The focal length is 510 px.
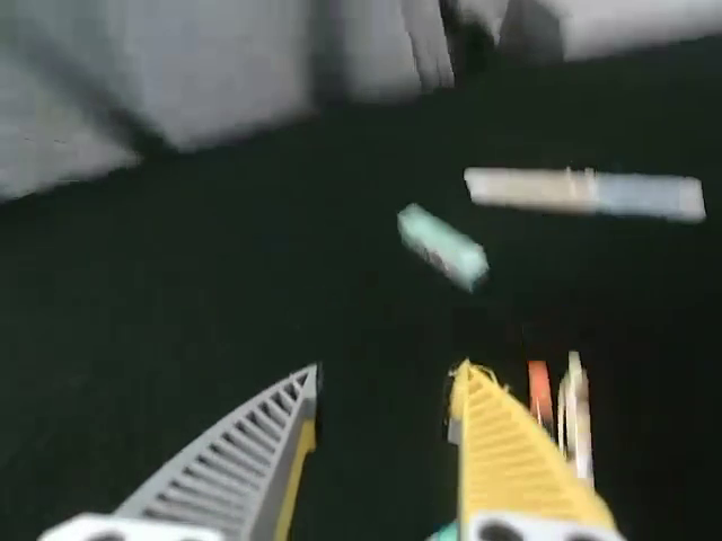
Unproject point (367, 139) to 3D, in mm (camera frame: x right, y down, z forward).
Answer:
(14, -99, 406)

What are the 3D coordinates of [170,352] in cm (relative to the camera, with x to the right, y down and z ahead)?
(-10.9, 5.4, 31.5)

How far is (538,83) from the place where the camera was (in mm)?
421

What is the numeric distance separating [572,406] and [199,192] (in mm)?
293

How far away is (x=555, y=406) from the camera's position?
270mm

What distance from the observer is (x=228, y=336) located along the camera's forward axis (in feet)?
1.038

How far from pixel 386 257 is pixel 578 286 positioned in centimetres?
11.7

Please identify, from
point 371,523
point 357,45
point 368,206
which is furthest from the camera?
point 357,45

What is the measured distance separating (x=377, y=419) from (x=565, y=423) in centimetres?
9.5

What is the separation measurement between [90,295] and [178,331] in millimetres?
76

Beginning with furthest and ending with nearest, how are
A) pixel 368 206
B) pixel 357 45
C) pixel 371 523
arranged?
pixel 357 45 → pixel 368 206 → pixel 371 523

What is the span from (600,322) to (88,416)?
0.298m

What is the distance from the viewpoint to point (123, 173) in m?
0.419

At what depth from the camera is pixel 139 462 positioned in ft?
0.920

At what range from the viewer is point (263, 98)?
0.456 meters

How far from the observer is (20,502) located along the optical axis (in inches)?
10.94

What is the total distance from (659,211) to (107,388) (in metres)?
0.359

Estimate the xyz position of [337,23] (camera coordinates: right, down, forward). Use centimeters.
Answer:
(-1.0, -22.1, 47.2)

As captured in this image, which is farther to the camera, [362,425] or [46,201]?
[46,201]

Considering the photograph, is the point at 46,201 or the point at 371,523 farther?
the point at 46,201

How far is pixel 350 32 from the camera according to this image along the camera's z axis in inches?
19.27

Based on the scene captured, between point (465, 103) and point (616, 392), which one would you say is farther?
point (465, 103)

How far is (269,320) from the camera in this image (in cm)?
31.9
